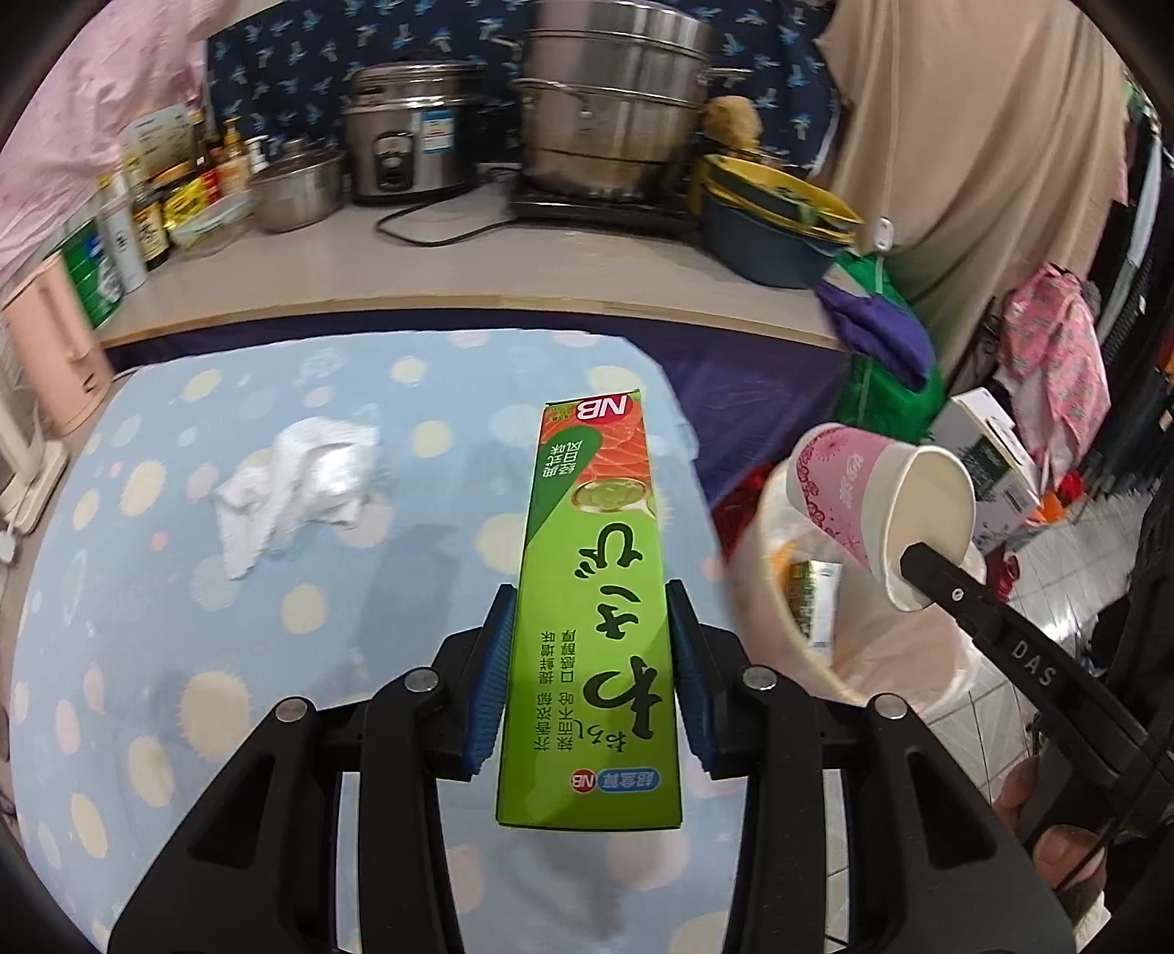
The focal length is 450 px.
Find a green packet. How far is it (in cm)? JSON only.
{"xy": [588, 740], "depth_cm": 8.7}
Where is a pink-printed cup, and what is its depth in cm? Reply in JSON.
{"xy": [878, 494], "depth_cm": 13.7}
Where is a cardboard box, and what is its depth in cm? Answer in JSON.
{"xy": [972, 425], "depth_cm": 59.5}
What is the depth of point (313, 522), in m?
0.279
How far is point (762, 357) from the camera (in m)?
0.639
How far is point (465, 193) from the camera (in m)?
0.664
